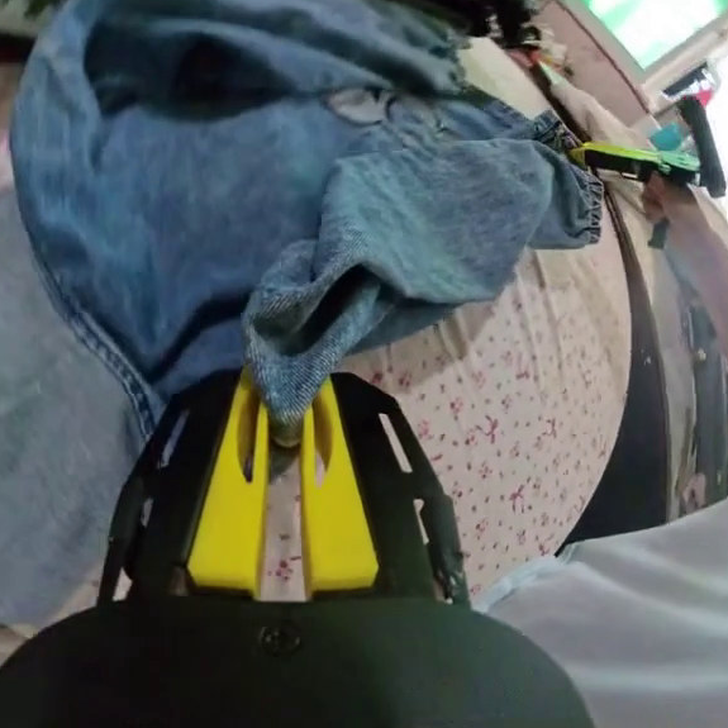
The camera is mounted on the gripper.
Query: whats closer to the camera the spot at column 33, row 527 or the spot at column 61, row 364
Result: spot at column 33, row 527
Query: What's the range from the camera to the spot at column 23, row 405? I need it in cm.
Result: 15.4
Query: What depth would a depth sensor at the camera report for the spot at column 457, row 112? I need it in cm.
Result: 39.4
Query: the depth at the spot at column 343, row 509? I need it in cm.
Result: 7.3
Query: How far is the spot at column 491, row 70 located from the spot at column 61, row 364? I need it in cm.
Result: 84.5
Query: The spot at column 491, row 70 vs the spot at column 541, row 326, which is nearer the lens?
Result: spot at column 541, row 326
